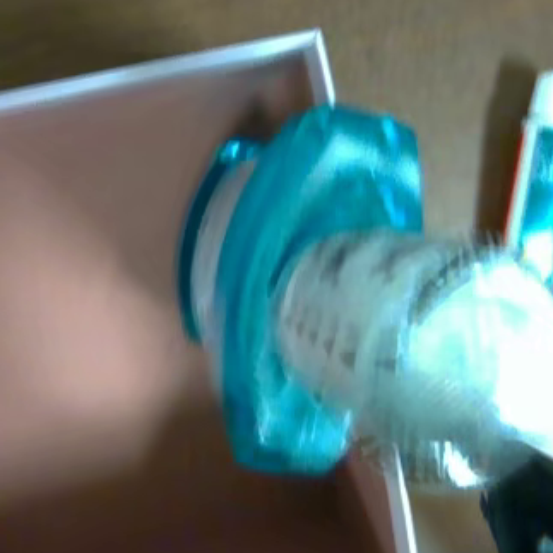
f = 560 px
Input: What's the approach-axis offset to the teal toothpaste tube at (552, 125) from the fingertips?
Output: 17 cm
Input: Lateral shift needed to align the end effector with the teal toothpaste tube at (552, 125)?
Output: right by 14 cm
